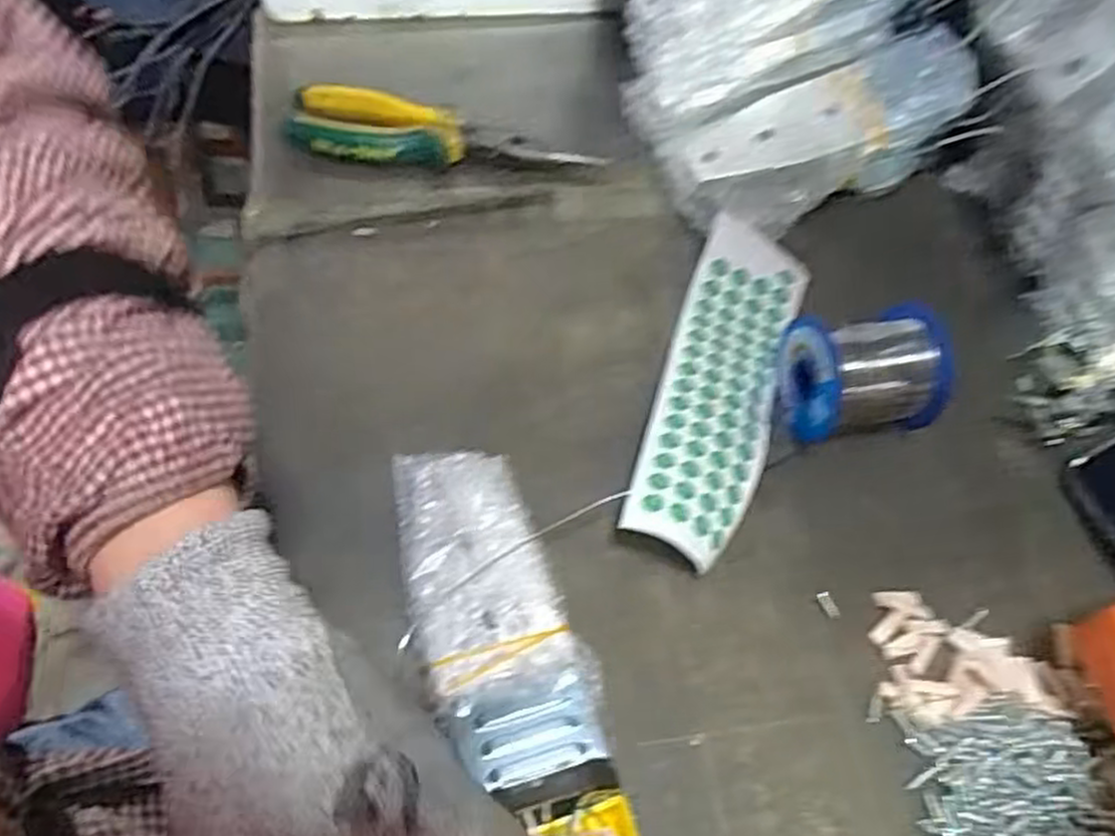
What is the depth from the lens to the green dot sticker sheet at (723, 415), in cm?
40.4
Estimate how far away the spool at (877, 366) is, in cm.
39.5
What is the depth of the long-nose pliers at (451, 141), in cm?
49.0
